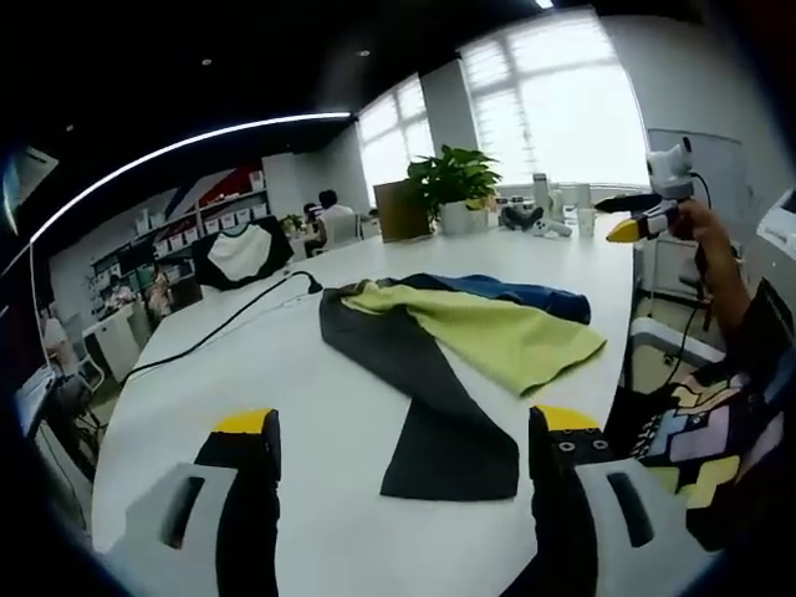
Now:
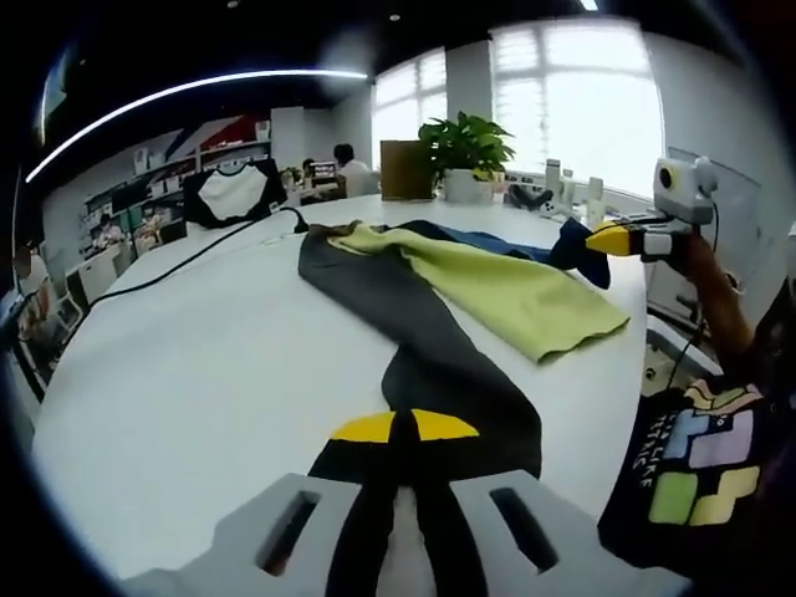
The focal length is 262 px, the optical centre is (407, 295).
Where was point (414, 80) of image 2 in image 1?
[395, 110]
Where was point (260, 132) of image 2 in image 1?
[255, 182]
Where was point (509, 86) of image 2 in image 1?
[486, 101]
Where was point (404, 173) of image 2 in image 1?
[401, 216]
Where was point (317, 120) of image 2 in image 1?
[308, 163]
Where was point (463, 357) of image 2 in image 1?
[459, 402]
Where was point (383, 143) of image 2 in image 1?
[376, 188]
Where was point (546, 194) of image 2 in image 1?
[537, 212]
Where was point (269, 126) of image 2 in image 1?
[262, 175]
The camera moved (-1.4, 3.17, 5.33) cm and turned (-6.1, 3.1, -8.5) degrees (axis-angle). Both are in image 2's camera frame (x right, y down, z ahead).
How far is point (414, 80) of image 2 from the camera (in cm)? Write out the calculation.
Match in image 1: (395, 110)
Lens distortion: too large to triangulate
Estimated depth ≈ 273.5 cm
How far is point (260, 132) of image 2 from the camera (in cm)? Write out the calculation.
Match in image 1: (255, 182)
Lens distortion: too large to triangulate
Estimated depth ≈ 357.4 cm
